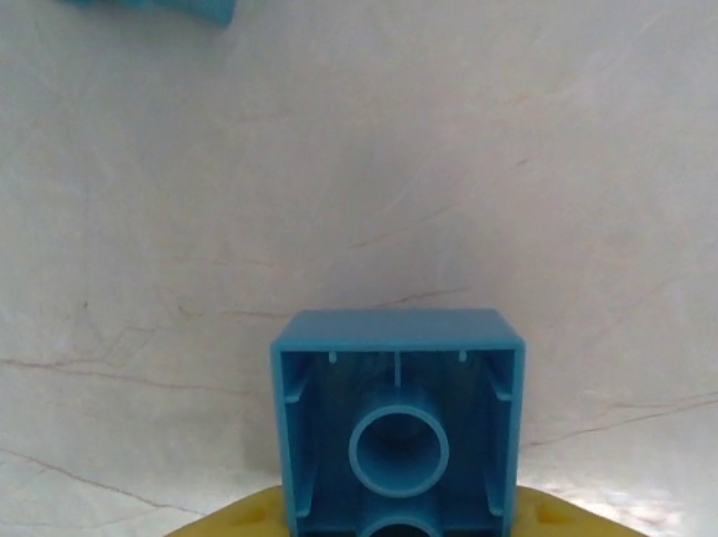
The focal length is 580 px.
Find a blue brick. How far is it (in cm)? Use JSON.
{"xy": [397, 401], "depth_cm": 7.4}
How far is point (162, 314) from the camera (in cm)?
10.4
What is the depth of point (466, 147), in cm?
10.0
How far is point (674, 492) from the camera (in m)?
0.11
